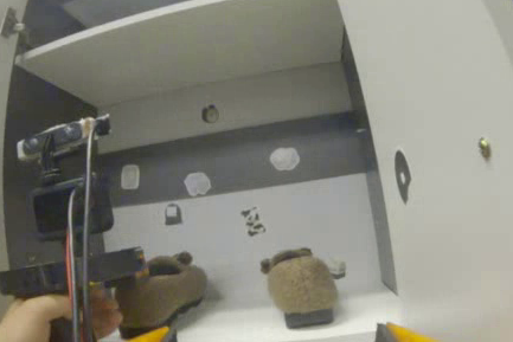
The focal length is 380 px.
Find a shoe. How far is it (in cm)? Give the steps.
Pixel: (301, 283)
Edges: (272, 298), (333, 278)
Span in pixels = √((333 − 272)² + (298 − 278)²) = 64 px
True span ≈ 7.2 cm
Distance = focal length × true span / span in pixels = 380 × 7.2 / 64 = 42.8 cm
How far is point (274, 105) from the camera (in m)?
0.684
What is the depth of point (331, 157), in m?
0.652
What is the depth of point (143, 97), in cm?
72.5
